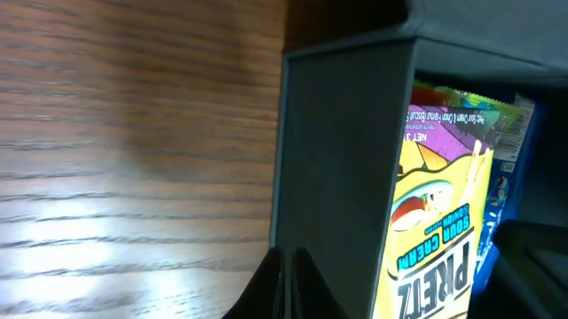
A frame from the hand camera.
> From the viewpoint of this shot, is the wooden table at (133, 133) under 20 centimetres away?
yes
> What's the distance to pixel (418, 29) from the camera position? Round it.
8 centimetres
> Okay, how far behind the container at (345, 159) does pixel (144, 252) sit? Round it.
3 centimetres
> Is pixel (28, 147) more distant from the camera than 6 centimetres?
yes
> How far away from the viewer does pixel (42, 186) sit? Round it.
12 centimetres
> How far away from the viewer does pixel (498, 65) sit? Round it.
12 centimetres
